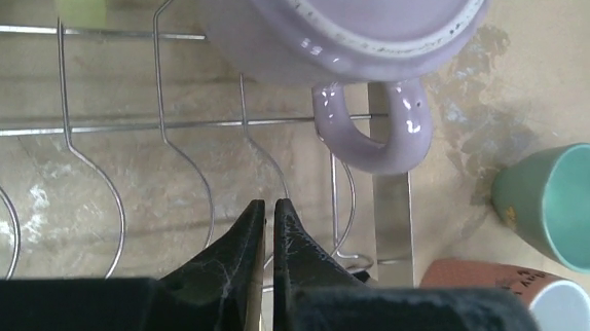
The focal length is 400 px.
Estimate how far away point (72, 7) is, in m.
0.123
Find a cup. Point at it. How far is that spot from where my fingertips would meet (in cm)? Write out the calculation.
Where the fingertips would meet: at (270, 207), depth ≈ 14.8 cm
Cup: at (565, 192), depth ≈ 31.5 cm
Ahead = object depth − fingertip depth = 31.5 − 14.8 = 16.7 cm
Right of the fingertips ≈ 22.5 cm
Down from the fingertips ≈ 1.7 cm
Straight-line distance = √(ahead² + right² + down²) = √(16.7² + 22.5² + 1.7²) = 28.1 cm
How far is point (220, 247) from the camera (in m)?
0.097
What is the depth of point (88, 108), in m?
0.206
